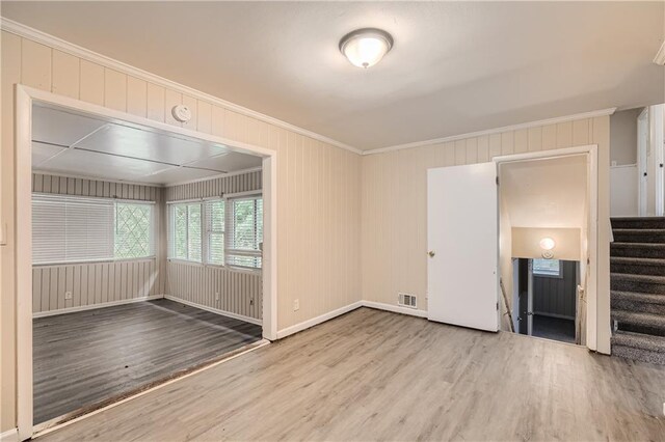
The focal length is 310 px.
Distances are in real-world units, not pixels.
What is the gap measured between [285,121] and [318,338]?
258 centimetres

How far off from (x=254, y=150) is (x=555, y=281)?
315 inches

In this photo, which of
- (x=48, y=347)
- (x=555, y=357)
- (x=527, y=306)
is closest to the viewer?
(x=555, y=357)

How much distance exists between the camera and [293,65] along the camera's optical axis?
2326 mm

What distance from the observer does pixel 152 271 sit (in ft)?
21.1

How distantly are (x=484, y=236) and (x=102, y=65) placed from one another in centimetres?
414

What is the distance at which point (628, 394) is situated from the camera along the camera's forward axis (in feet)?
7.91

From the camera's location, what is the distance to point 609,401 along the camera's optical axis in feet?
7.65

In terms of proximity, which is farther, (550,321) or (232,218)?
(550,321)

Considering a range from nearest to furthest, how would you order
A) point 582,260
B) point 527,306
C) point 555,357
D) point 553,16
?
point 553,16, point 555,357, point 582,260, point 527,306

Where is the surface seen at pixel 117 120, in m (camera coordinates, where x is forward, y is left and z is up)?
(2.34, 1.64, 0.77)

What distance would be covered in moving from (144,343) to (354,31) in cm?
418

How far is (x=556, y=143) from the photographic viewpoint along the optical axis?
11.4 ft

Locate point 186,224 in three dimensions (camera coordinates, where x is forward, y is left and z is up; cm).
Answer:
(624, 298, -7)

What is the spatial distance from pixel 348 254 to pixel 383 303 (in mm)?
941

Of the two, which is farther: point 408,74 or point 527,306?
point 527,306

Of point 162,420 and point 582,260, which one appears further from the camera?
point 582,260

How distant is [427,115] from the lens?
11.1 feet

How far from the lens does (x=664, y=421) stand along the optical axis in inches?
82.4

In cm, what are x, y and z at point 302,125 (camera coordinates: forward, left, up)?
(373, 36, 117)

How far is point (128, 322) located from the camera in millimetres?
4797

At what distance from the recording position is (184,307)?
5.78m

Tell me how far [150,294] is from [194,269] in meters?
1.38
